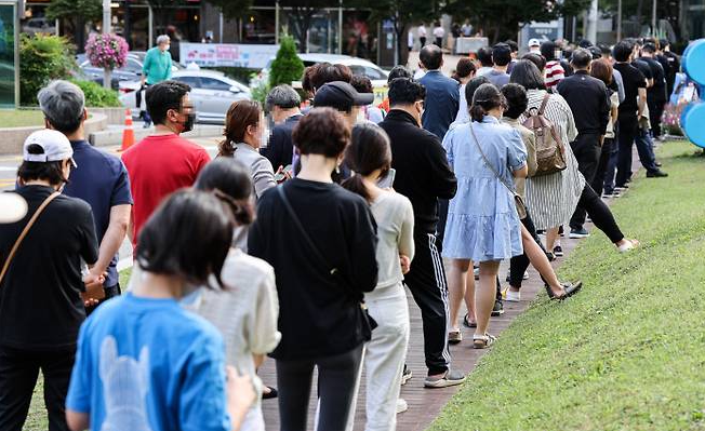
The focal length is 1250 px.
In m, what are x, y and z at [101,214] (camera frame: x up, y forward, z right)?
(0.01, 6.35, -1.27)

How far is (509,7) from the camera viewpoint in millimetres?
45276

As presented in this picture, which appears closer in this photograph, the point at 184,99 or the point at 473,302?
the point at 184,99

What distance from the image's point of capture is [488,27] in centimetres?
4828

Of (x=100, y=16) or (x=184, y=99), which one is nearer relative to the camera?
(x=184, y=99)

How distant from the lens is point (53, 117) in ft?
20.5

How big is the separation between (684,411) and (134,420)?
3.00 meters

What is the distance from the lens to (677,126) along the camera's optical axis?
24588mm

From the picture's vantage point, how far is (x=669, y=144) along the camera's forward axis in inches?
937

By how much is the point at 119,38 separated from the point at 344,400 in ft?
89.8

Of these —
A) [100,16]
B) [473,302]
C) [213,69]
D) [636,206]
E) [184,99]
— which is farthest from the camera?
[100,16]

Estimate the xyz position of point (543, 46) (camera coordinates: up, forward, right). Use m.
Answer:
(2.17, 16.14, 2.46)

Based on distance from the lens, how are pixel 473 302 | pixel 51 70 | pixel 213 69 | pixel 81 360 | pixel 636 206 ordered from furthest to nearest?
pixel 213 69 → pixel 51 70 → pixel 636 206 → pixel 473 302 → pixel 81 360

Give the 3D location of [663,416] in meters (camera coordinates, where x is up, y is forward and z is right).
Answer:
(-0.91, 5.67, 1.41)

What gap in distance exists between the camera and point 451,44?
175 ft

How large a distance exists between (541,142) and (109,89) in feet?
70.1

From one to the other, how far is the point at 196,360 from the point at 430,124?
8.41 meters

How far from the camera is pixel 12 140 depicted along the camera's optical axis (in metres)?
21.8

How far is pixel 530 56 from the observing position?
12897mm

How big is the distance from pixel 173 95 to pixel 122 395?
353 cm

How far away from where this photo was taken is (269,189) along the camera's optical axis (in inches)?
210

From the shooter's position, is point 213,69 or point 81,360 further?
point 213,69

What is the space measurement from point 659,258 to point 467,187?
2.15m
